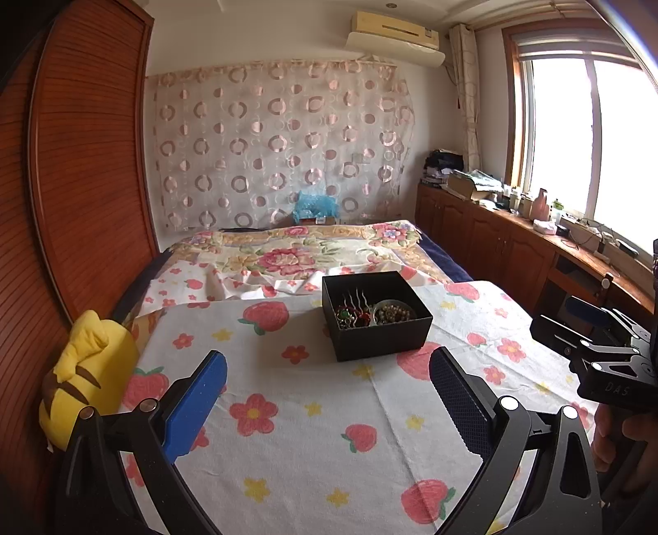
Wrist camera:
- In the actual world, the floral quilt at (297,257) is how far from the black open box at (380,334)? [feet] Return JSON.
- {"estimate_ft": 3.2}
- Of the two, the black open box at (380,334) and the metal hair comb at (361,300), which is closest to the camera? Return JSON.
- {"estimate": "black open box"}
- which is deeper the flowered cloth at (297,444) or the floral quilt at (297,257)
Return JSON.
- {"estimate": "floral quilt"}
- If I'm looking through this camera, how far away is point (275,73)? [feet] Return JSON.
- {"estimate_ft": 4.9}
- From the flowered cloth at (297,444), how far is point (420,182)? [feet] Return JSON.
- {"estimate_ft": 7.9}
- Range to point (261,212)? [feet] Return JSON.
- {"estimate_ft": 6.8}
